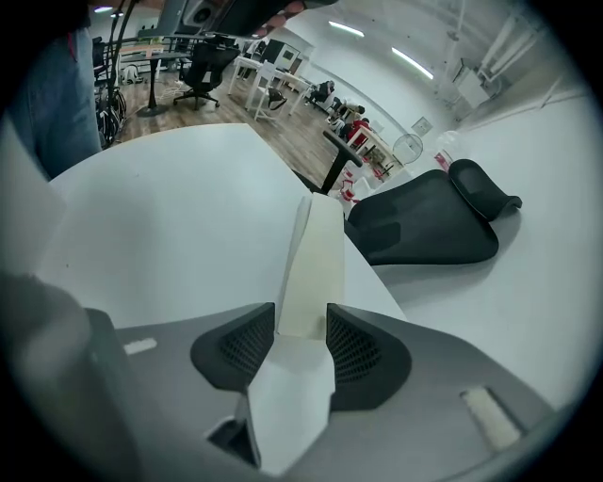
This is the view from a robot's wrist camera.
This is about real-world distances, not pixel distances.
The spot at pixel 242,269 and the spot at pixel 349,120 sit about 493.9cm from each other.
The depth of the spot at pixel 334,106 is 340.1cm.
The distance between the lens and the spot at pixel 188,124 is 109.1cm.
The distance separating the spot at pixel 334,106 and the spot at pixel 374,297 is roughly 523.3cm.
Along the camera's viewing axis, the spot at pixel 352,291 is 17.7cm out.
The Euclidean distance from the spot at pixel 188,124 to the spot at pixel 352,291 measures 207.4cm.
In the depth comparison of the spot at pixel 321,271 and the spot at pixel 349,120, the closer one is the spot at pixel 321,271.
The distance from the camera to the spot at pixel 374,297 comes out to 19.2cm.
